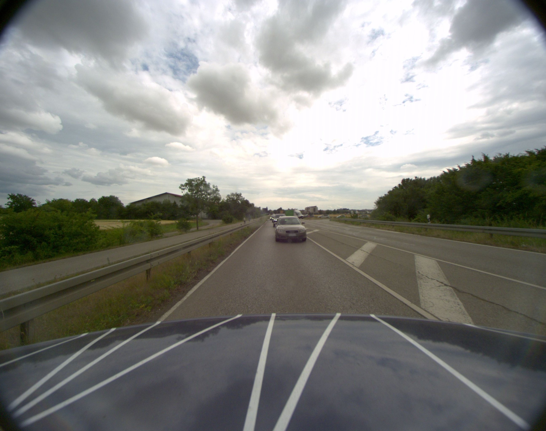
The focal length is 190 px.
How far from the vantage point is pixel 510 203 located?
47.2ft

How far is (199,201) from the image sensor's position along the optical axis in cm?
2394

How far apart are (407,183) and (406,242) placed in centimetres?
3747

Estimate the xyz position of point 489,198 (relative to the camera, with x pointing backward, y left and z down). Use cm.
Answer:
(-1518, -1706, -154)

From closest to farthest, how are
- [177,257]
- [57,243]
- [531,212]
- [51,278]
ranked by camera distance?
1. [177,257]
2. [51,278]
3. [57,243]
4. [531,212]

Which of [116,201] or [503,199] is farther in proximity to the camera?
[116,201]

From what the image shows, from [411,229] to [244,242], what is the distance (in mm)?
12297

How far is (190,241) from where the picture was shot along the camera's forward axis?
43.0ft

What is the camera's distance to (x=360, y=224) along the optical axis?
23.2 metres

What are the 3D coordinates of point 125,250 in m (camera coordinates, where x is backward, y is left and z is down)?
(-10.19, 7.88, 1.72)

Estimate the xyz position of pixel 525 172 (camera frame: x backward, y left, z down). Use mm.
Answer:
(-13426, -17605, -3135)

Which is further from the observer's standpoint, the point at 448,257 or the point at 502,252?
the point at 502,252

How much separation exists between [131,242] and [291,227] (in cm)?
1072

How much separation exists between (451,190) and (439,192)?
3.09ft

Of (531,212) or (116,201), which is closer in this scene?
(531,212)

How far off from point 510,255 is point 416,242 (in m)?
3.38

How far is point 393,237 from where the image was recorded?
12.5 m

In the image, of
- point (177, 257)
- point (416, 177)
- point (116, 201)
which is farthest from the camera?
point (116, 201)

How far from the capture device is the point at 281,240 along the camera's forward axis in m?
10.9

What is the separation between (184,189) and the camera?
22.8 meters

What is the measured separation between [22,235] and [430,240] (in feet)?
63.3

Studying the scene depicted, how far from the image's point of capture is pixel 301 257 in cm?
739

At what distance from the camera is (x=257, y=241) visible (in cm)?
1216
